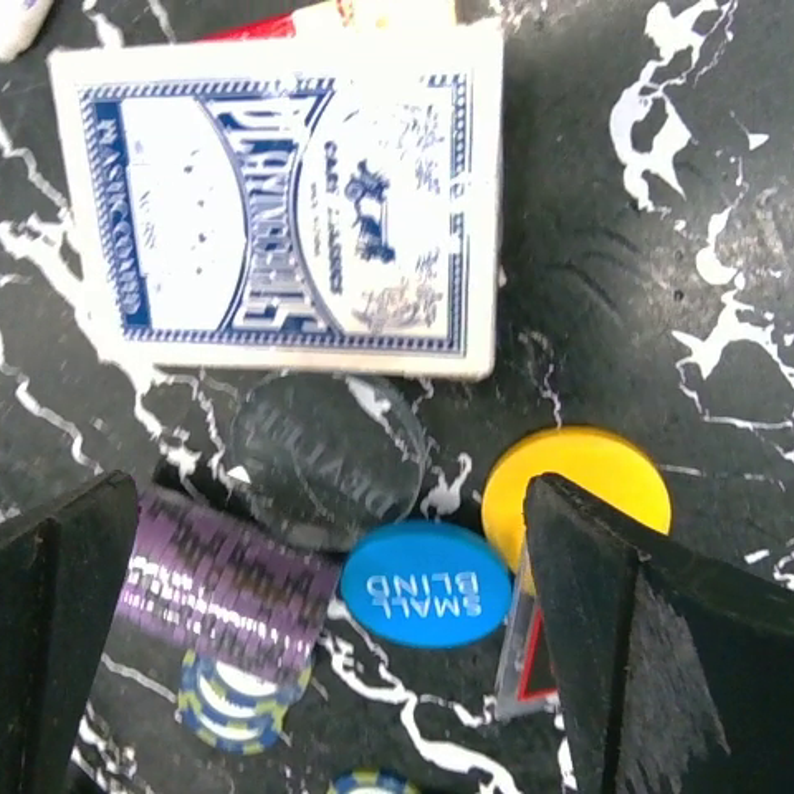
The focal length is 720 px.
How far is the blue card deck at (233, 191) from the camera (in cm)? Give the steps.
Actual span: about 8.9 cm
Opposite edges: (70, 191), (498, 191)
Span in pixels = 498 - 70 = 428 px
Depth = focal length * actual span / span in pixels = 720 * 8.9 / 428 = 15.0 cm
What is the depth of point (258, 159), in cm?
14.0
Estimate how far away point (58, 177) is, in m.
0.19
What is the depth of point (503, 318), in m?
0.18
